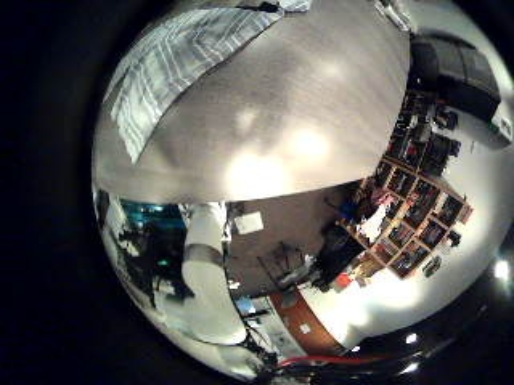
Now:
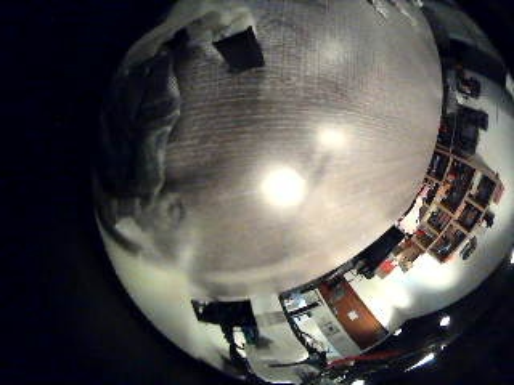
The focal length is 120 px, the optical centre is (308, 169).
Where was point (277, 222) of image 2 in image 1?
[284, 61]
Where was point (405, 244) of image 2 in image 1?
[364, 258]
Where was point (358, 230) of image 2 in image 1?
[326, 128]
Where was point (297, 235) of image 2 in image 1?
[288, 80]
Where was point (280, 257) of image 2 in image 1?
[267, 96]
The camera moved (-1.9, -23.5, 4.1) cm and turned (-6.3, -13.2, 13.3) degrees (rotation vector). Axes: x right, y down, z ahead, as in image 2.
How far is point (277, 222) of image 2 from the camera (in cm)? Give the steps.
In image 1: (284, 61)
Lens distortion: too large to triangulate
Depth by eye ~ 10.3 cm
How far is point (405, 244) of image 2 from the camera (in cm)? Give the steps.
In image 1: (364, 258)
Lens distortion: too large to triangulate
Depth by eye ~ 152.9 cm
